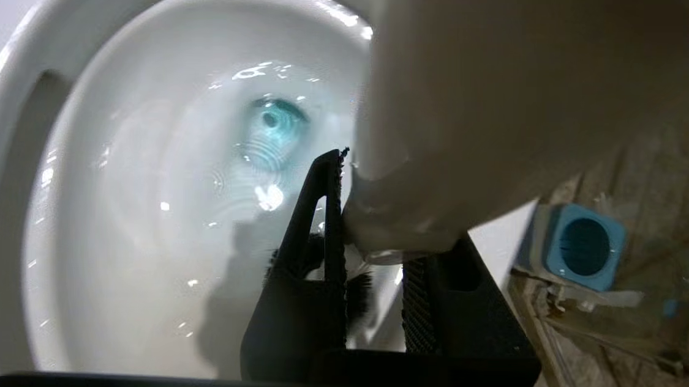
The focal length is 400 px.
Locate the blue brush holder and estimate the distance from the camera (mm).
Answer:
[581,246], 574 mm

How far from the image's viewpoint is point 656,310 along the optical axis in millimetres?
510

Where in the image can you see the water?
(272, 124)

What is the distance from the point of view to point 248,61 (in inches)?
14.84

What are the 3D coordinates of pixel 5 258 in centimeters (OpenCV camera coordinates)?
(-21.6, 4.2, 24.3)

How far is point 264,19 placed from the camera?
33.0cm

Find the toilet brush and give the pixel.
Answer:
(459,117)

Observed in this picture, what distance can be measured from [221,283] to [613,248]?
536mm

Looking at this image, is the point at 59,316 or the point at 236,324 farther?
the point at 236,324

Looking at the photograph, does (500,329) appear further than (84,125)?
No

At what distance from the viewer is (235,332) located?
35.7 centimetres

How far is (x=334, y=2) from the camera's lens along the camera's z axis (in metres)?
0.314

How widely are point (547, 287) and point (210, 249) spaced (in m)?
0.567

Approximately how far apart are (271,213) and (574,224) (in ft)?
1.404

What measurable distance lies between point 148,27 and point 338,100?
181 mm

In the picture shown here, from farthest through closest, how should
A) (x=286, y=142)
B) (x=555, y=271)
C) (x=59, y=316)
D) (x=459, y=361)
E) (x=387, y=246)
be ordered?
(x=555, y=271), (x=286, y=142), (x=59, y=316), (x=387, y=246), (x=459, y=361)

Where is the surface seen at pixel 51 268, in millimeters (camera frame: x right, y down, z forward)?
(-210, 53, 275)

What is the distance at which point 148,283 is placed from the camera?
341mm

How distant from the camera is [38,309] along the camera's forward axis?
26.5 cm

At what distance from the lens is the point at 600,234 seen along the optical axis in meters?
0.569
